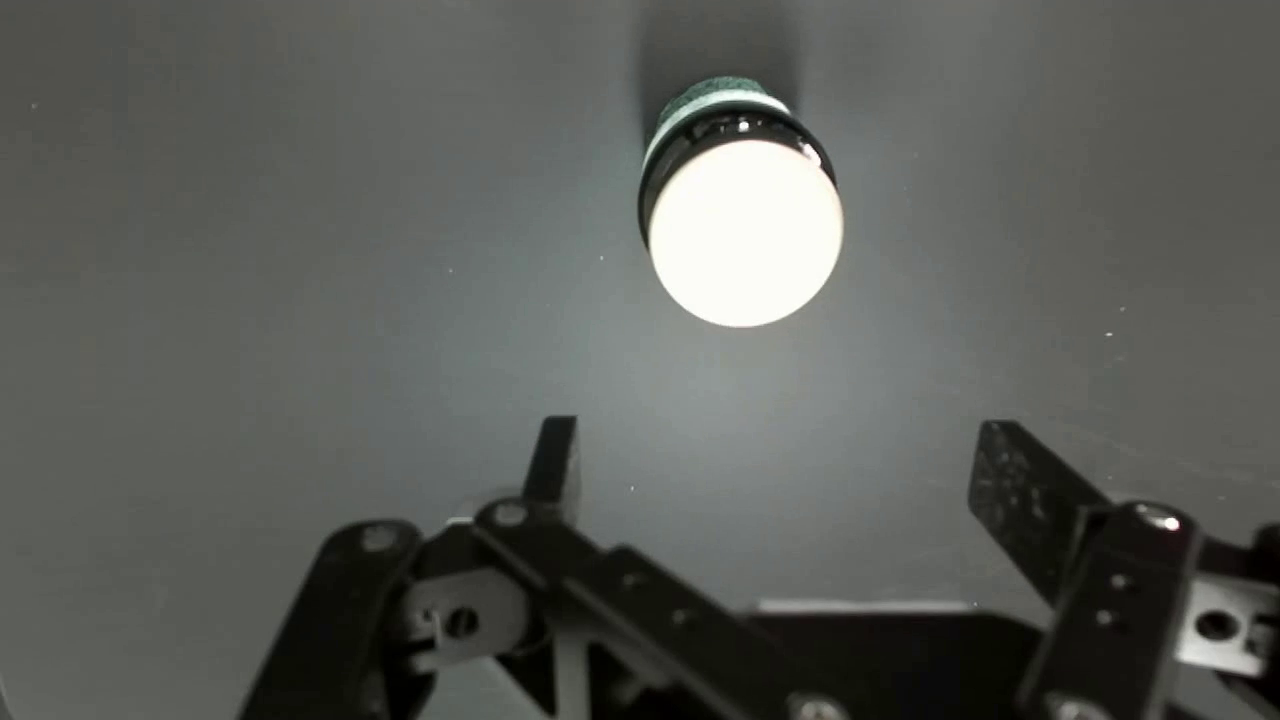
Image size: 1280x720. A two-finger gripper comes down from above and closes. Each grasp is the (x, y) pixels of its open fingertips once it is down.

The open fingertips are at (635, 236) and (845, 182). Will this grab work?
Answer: Yes

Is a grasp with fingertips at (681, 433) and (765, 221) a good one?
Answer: No

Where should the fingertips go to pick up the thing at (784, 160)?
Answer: [[622, 238], [857, 166]]

